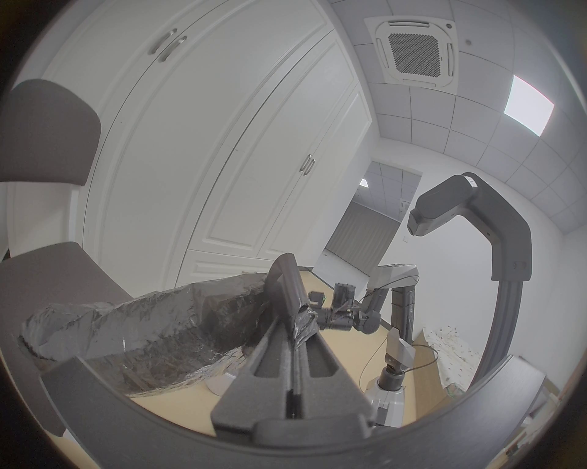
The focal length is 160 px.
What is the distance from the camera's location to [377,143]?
8.230 ft

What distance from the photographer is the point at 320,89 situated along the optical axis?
0.619 meters

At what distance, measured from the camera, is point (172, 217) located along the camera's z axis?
48.4cm

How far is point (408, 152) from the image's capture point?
7.058 ft

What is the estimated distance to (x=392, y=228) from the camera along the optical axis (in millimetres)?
4848

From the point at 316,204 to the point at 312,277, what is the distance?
182.6 cm

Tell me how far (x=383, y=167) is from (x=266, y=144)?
371.7 cm

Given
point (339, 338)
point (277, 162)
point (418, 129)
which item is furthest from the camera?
point (418, 129)

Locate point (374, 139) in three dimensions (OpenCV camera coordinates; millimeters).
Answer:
(1466, -1714, 2381)

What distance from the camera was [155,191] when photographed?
0.404 meters

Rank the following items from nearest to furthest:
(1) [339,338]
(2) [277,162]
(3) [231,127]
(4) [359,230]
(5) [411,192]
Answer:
(3) [231,127], (2) [277,162], (1) [339,338], (5) [411,192], (4) [359,230]

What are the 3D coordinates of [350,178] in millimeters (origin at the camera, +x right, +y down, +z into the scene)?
(952, -943, 2448)

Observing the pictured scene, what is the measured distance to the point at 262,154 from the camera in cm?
62.2

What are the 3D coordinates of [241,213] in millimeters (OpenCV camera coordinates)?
(-234, -99, 696)

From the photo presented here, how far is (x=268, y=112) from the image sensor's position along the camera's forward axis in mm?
536

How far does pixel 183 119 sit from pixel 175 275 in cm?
60.5

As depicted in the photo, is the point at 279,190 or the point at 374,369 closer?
the point at 279,190

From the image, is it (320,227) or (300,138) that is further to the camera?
(320,227)

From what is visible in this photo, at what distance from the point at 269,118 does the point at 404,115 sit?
2452mm

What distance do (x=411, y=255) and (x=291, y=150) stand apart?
87.18 inches

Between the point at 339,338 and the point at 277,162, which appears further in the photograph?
the point at 339,338

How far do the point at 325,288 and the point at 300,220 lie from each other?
5.666ft

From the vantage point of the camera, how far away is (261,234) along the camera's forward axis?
84.5cm
